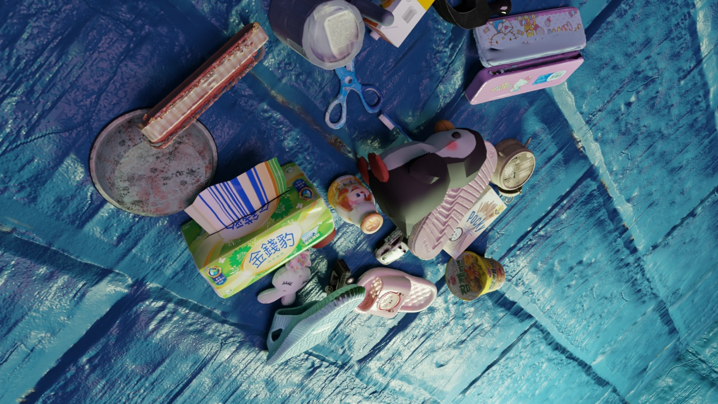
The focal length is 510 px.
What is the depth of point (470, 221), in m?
0.999
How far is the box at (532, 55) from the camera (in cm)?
83.2
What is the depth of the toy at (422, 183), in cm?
79.0
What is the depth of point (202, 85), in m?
0.569
